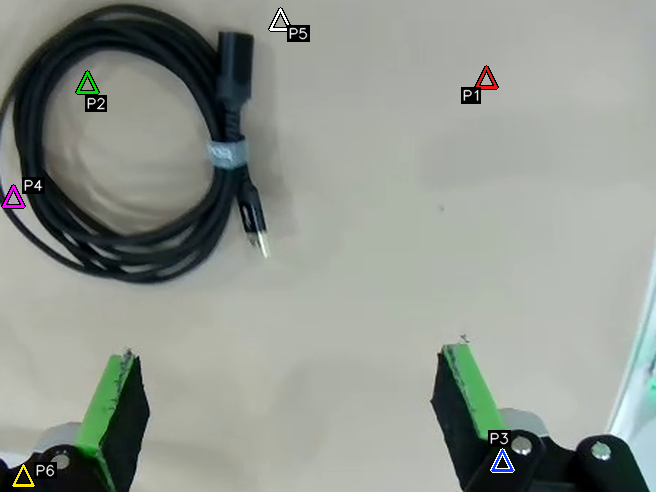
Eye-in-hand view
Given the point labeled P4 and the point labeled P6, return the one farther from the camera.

The point labeled P4.

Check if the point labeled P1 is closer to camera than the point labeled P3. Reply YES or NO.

NO.

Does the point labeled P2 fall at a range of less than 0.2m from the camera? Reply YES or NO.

NO.

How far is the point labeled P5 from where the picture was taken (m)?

Roughly 0.230m.

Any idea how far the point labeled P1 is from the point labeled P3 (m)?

Roughly 0.199m.

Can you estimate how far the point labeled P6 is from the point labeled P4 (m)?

Roughly 0.227m.

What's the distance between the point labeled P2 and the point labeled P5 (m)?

Roughly 0.104m.

